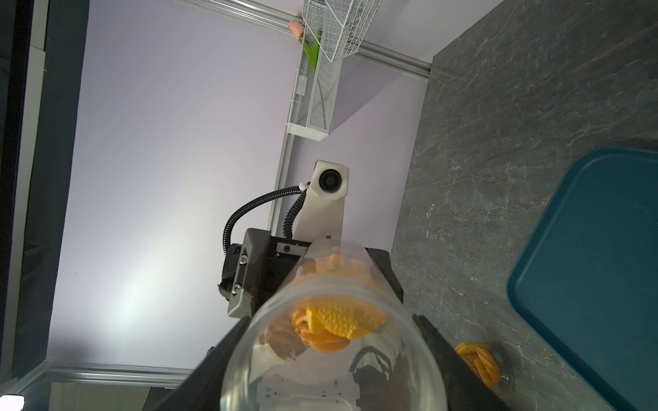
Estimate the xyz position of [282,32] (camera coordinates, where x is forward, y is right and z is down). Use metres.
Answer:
(0.664, -0.138, -0.451)

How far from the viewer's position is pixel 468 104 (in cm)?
50.1

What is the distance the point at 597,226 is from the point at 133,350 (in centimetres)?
103.7

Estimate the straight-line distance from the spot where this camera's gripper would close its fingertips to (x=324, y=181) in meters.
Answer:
0.116

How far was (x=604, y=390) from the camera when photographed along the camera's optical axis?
0.766 ft

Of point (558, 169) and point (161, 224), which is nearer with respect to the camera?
point (558, 169)

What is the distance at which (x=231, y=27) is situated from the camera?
0.645m

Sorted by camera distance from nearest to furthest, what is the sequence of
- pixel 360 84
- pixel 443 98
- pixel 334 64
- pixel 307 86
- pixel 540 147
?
pixel 540 147
pixel 334 64
pixel 443 98
pixel 307 86
pixel 360 84

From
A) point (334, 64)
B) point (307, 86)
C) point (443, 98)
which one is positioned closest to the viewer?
point (334, 64)

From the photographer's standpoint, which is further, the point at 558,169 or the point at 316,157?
the point at 316,157

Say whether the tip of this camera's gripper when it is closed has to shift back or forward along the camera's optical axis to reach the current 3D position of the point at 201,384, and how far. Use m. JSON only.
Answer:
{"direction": "back", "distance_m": 0.031}

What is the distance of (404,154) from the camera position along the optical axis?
2.382ft

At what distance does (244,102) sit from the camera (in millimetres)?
662

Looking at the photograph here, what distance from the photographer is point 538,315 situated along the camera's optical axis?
301mm

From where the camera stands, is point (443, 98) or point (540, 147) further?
point (443, 98)

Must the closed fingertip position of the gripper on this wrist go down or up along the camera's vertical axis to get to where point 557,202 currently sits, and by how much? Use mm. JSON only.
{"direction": "up", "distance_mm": 47}

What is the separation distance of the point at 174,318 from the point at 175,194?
1.125 ft

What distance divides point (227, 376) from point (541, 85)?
0.500 m

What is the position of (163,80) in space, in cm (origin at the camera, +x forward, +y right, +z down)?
(62.6, -45.5, -30.3)

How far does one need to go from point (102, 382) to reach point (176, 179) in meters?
0.566

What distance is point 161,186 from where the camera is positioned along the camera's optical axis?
2.113ft

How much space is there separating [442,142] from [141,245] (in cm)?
85.1

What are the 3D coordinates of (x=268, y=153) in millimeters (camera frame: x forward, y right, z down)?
(682, -185, -129)

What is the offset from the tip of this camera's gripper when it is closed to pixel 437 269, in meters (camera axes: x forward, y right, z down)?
(0.413, 0.234, 0.093)

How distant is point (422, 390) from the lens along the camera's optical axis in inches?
2.66

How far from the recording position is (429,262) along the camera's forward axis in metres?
0.539

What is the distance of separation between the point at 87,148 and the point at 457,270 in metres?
0.941
